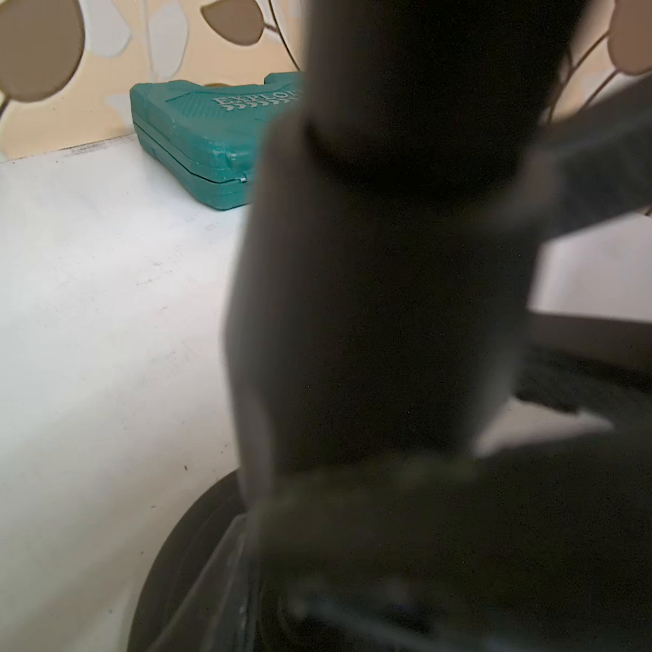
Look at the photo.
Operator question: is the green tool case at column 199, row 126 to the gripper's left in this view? yep
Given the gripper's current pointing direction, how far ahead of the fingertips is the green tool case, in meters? Depth-wise, along the approach, the green tool case lies in front of the fingers by 0.296 metres.
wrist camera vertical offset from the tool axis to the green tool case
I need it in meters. In the eye-in-hand camera, the up/down gap between the gripper's aim and the green tool case is 0.091 metres up.
